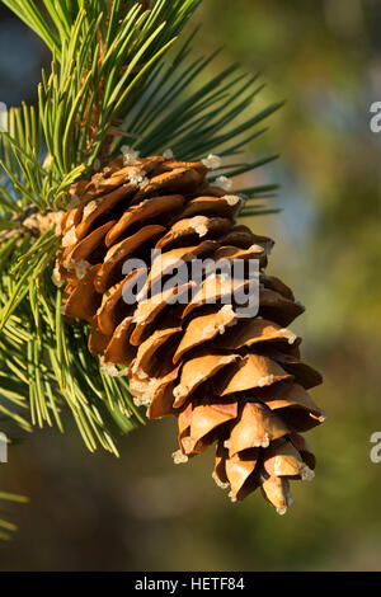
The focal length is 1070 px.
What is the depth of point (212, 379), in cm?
30.6
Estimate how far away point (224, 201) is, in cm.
32.1
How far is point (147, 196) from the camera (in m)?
0.325
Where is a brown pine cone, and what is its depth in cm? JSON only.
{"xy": [193, 332], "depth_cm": 30.3}
